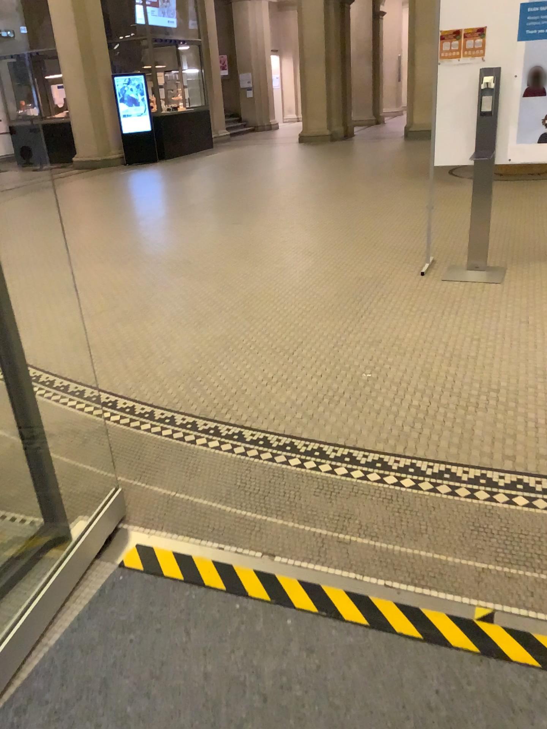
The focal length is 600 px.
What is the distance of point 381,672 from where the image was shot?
1.49 m

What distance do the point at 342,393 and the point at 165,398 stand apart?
33.4 inches

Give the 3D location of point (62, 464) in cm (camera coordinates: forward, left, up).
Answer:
(247, 86, -44)

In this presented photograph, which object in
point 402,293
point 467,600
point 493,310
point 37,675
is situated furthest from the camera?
point 402,293

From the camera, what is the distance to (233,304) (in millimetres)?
4094

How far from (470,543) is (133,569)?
105 centimetres

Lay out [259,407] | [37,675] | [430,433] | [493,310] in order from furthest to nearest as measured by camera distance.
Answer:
1. [493,310]
2. [259,407]
3. [430,433]
4. [37,675]

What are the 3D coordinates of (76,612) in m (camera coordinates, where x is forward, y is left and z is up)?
(1.72, 0.56, -0.73)

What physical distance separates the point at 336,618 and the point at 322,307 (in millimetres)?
2499

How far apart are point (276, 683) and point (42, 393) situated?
211cm

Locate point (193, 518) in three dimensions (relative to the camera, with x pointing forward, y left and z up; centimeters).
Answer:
(208, 27, -56)

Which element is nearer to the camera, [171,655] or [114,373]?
[171,655]

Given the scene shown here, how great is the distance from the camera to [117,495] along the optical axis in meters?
2.09

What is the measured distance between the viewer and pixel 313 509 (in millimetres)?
2074

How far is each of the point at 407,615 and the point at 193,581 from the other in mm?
628

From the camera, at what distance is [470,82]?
4.00 meters

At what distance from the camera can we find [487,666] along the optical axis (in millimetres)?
1468

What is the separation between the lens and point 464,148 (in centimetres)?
415

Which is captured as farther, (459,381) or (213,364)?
(213,364)

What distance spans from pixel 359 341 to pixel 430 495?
4.58ft

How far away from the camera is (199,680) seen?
150cm

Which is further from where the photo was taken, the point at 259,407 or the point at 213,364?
the point at 213,364

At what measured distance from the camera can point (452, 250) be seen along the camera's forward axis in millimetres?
4828
